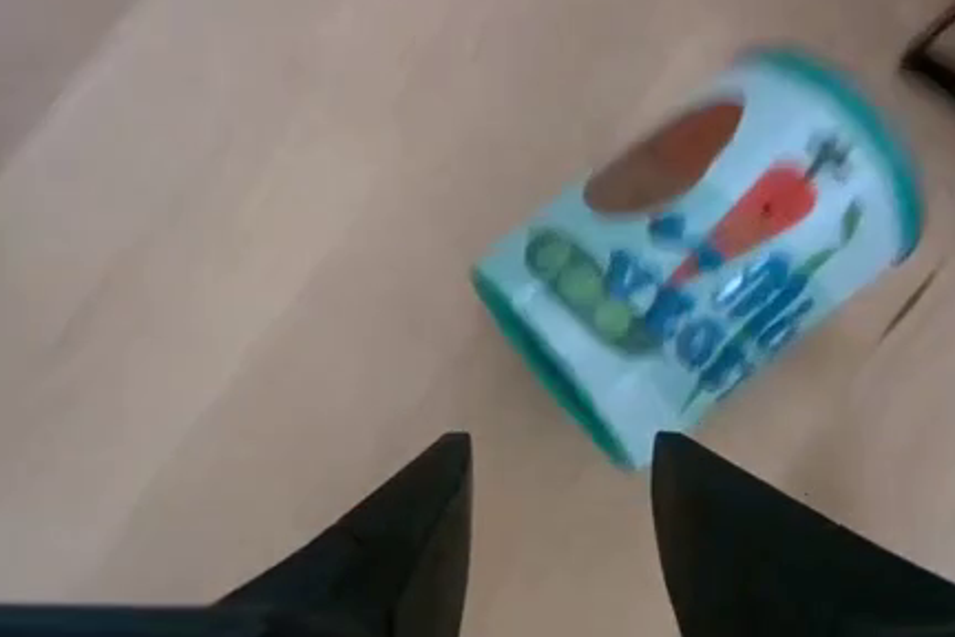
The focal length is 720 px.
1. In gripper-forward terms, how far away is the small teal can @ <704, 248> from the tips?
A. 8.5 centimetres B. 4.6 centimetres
B
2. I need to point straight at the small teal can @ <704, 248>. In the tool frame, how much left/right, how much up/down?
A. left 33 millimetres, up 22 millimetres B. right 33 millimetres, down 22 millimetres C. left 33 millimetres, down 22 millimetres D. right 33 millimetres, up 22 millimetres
D
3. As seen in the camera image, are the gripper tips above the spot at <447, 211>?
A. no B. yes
A
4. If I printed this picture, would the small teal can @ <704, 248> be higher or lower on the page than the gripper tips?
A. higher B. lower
A
